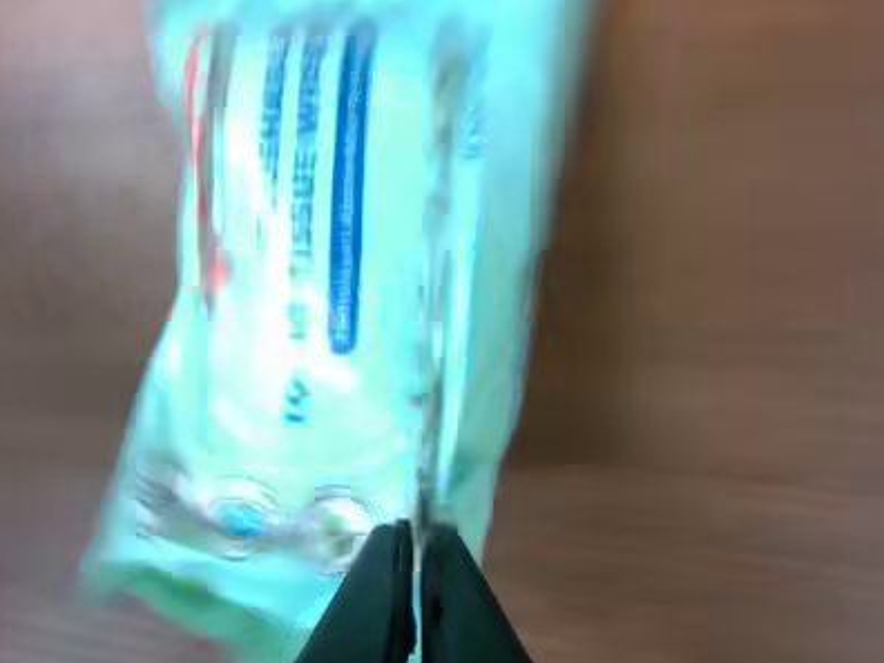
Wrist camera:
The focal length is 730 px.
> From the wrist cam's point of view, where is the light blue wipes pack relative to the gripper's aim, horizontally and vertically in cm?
left 0.7; up 5.9
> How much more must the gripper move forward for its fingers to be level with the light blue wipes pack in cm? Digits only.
4.7
